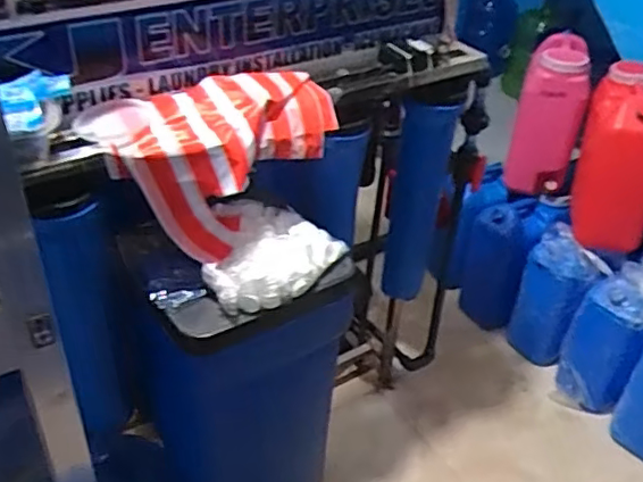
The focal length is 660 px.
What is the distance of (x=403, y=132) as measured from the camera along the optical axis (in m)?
1.377

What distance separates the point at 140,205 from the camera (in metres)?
0.973

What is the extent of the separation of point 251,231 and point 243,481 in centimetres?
63.2

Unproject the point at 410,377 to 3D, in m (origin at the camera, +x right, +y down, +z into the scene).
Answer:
(0.265, 0.407, 1.970)

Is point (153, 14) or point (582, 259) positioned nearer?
point (153, 14)

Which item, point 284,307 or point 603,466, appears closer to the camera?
point 284,307

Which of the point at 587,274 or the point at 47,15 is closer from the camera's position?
the point at 47,15

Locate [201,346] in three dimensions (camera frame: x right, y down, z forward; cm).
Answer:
(-18.3, 16.0, 101.1)

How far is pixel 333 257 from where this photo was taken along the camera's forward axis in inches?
44.01

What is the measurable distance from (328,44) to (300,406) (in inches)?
26.68

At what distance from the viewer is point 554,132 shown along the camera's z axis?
181.0cm

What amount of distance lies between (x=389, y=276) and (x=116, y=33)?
1141 mm

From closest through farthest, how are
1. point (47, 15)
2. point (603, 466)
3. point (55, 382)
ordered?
point (55, 382)
point (47, 15)
point (603, 466)

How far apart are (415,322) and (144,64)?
3.831ft

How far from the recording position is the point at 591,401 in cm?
182.8

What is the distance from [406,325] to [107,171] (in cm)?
118.2

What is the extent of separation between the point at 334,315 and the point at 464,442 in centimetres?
85.5

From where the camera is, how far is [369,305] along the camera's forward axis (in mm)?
2083

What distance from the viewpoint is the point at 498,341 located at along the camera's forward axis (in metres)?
2.009

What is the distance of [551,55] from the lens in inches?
67.12

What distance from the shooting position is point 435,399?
196.8 centimetres

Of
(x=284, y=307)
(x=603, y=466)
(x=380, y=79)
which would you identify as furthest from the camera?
(x=603, y=466)

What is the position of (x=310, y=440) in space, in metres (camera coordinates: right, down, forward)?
(-0.022, 0.403, 1.338)
